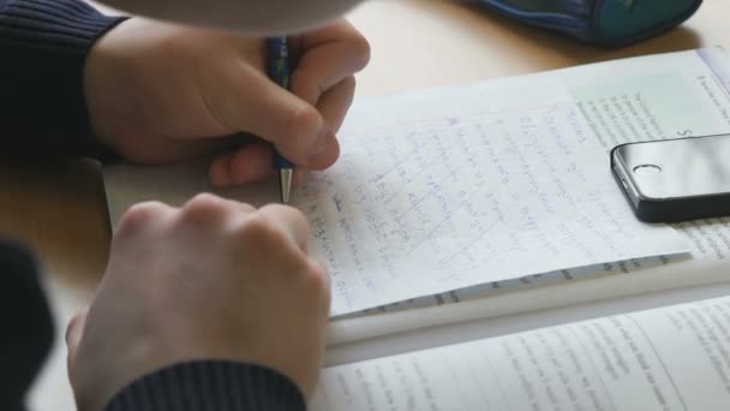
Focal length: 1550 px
viewer distance to the pen located at [283, 81] (centimeters) = 67.4
